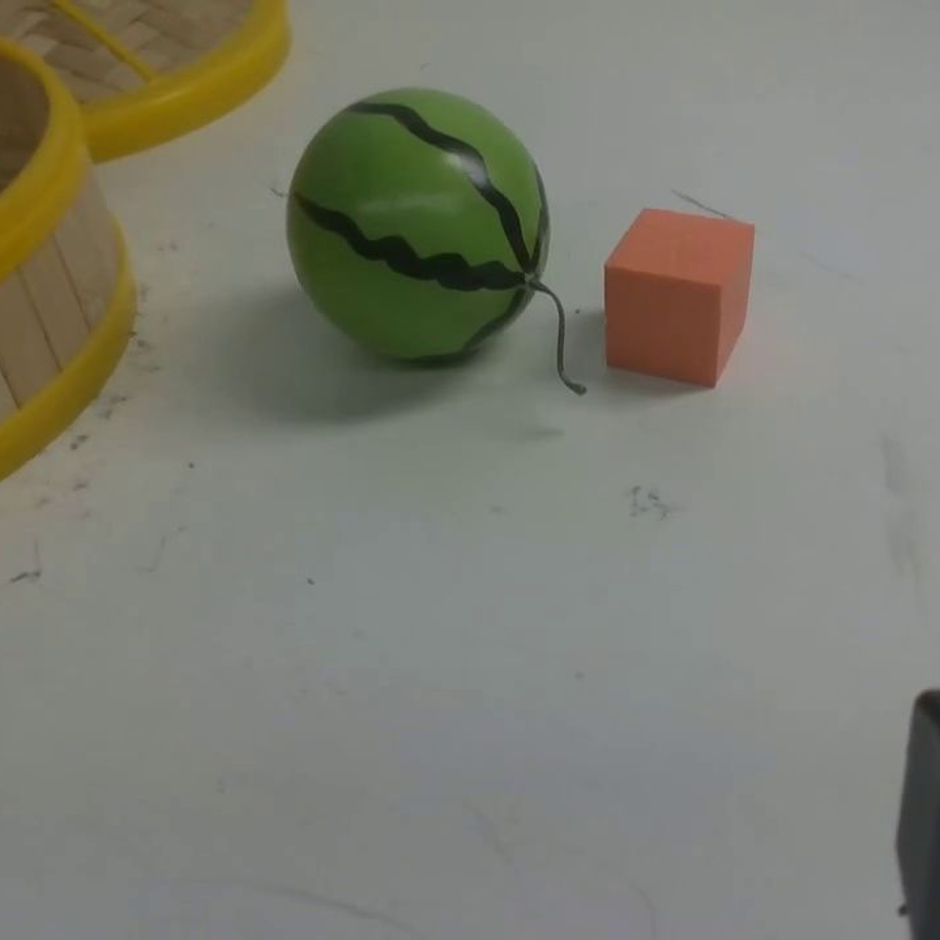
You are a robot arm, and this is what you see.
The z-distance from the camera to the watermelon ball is 317 millimetres.
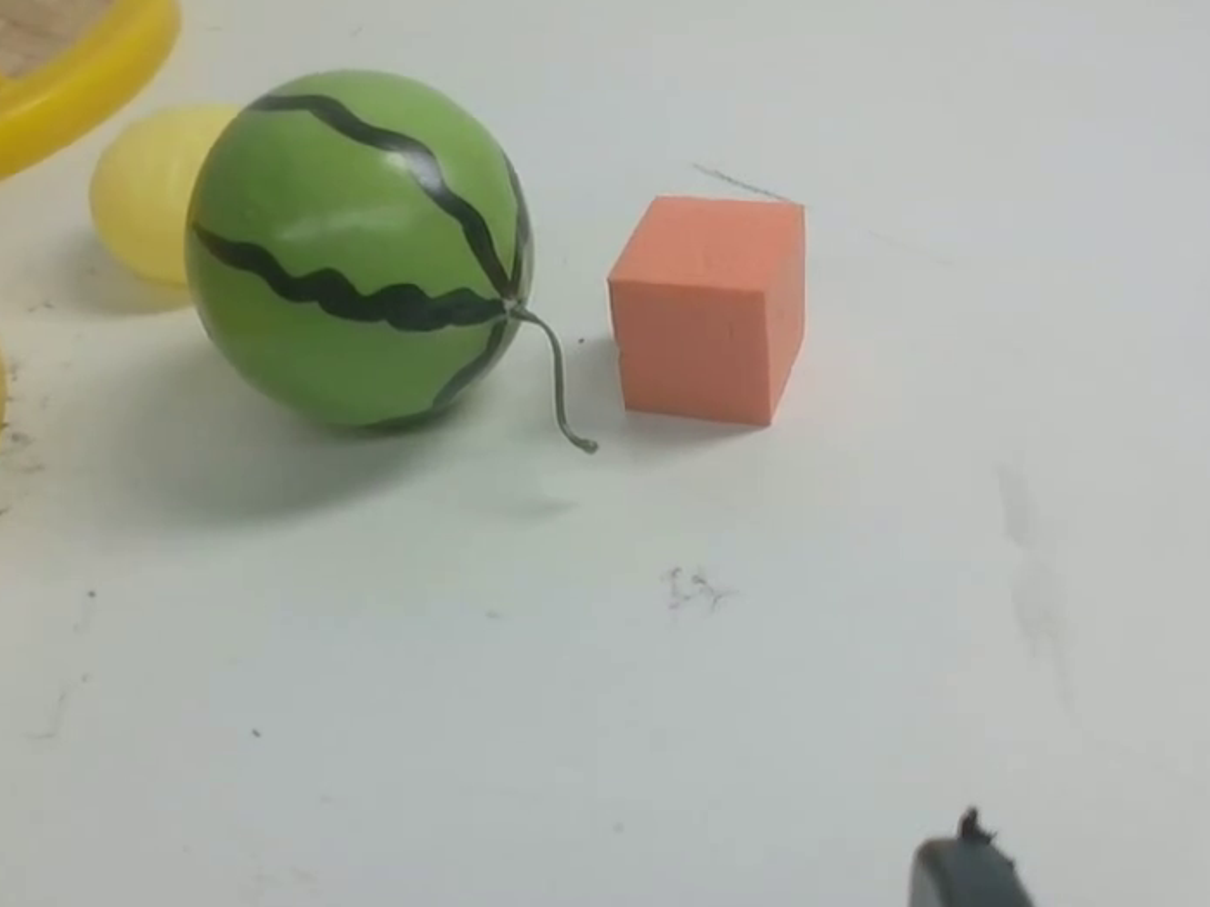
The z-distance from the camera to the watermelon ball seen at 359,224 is 317 millimetres.
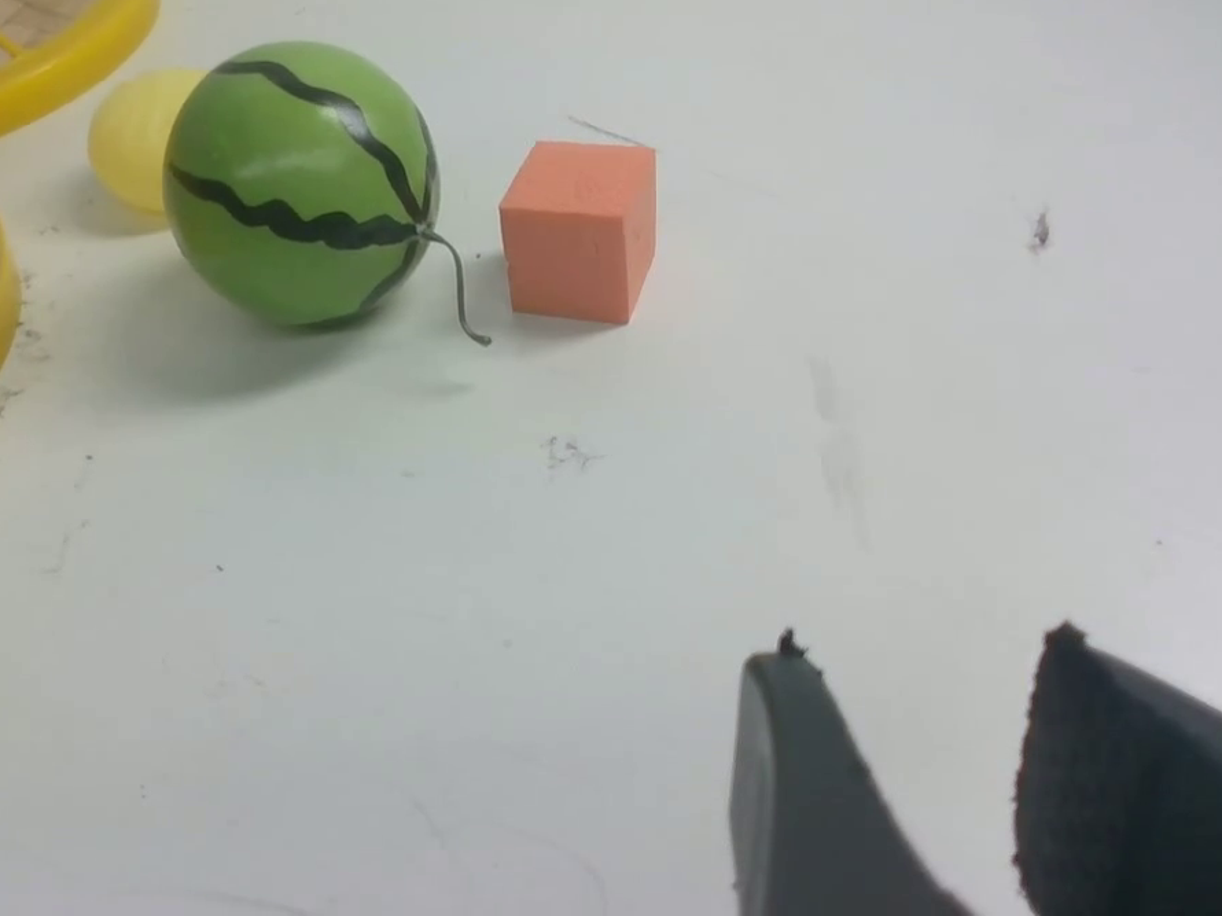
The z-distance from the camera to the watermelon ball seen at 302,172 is 317 millimetres.
